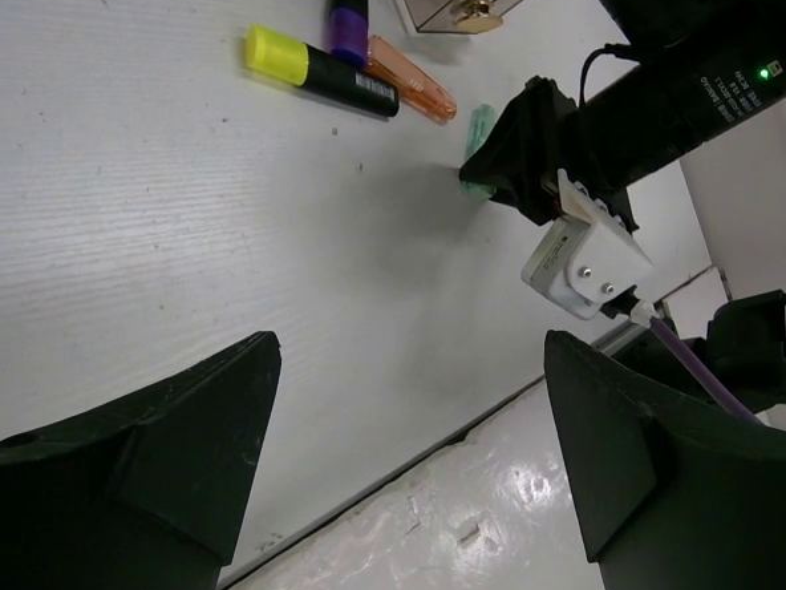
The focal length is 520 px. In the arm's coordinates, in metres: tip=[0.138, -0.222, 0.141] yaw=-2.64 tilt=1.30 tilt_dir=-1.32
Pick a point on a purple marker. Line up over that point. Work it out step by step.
Purple marker: pixel (349, 5)
Where the gripper would land: (228, 389)
Gap right in the image ≈ 0.043 m
Gap up in the image ≈ 0.247 m
Image right, in the arm's axes = (cos(yaw), sin(yaw)) = (cos(-2.64), sin(-2.64)) = (-0.877, -0.481)
Image up, in the arm's axes = (-sin(yaw), cos(yaw)) = (0.481, -0.877)
Move = gap right * image right + gap up * image up = 0.043 * (-0.877, -0.481) + 0.247 * (0.481, -0.877) = (0.081, -0.237) m
Target = tip + move = (0.138, -0.222) + (0.081, -0.237) = (0.219, -0.459) m
Distance to move = sqrt(0.081^2 + (-0.237)^2) = 0.250 m
Lined up to begin with (within 0.02 m)? 0.250 >= 0.02, so no
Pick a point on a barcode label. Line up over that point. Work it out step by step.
Barcode label: pixel (379, 88)
Where the gripper would land: (228, 389)
Gap right in the image ≈ 0.070 m
Gap up in the image ≈ 0.199 m
Image right, in the arm's axes = (cos(yaw), sin(yaw)) = (cos(-2.64), sin(-2.64)) = (-0.877, -0.481)
Image up, in the arm's axes = (-sin(yaw), cos(yaw)) = (0.481, -0.877)
Move = gap right * image right + gap up * image up = 0.070 * (-0.877, -0.481) + 0.199 * (0.481, -0.877) = (0.034, -0.208) m
Target = tip + move = (0.138, -0.222) + (0.034, -0.208) = (0.172, -0.430) m
Distance to move = sqrt(0.034^2 + (-0.208)^2) = 0.211 m
Lined up to begin with (within 0.02 m)? 0.211 >= 0.02, so no
